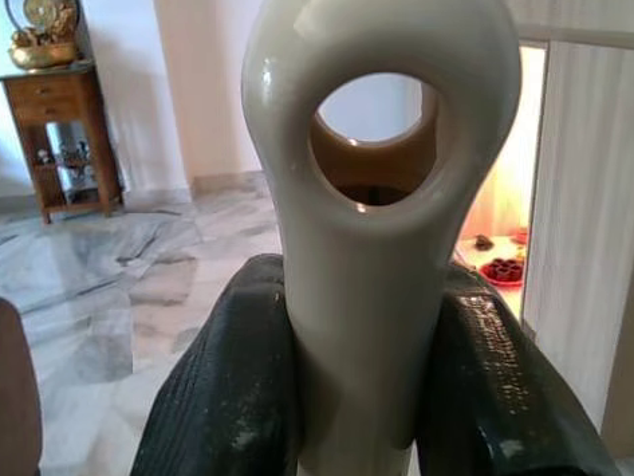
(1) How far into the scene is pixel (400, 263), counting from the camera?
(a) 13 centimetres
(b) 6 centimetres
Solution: (b) 6 centimetres
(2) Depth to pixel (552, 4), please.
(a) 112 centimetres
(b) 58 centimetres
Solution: (a) 112 centimetres
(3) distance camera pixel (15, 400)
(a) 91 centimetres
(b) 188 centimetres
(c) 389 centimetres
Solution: (a) 91 centimetres
